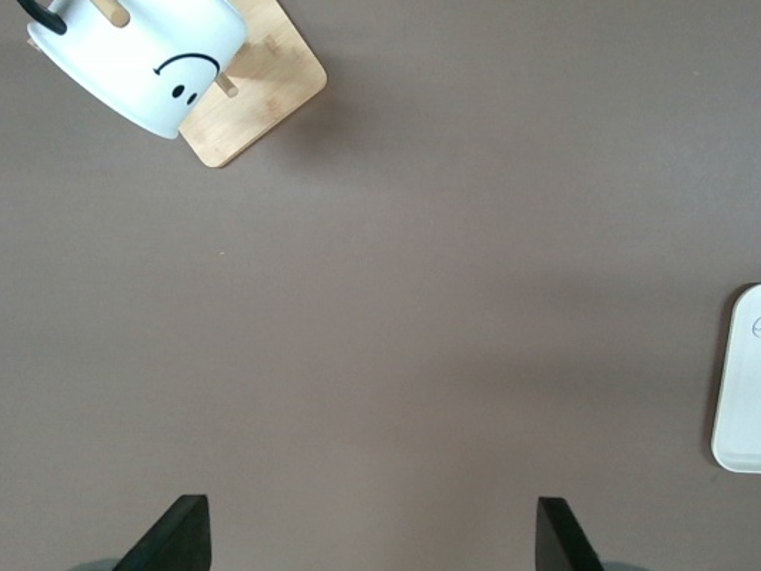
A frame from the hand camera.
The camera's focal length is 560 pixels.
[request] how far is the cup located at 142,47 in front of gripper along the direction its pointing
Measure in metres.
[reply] 0.157 m.
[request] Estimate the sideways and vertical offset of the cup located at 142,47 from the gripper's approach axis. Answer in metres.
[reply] Left by 0.138 m, up by 0.198 m.
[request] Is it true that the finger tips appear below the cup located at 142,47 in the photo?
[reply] Yes.
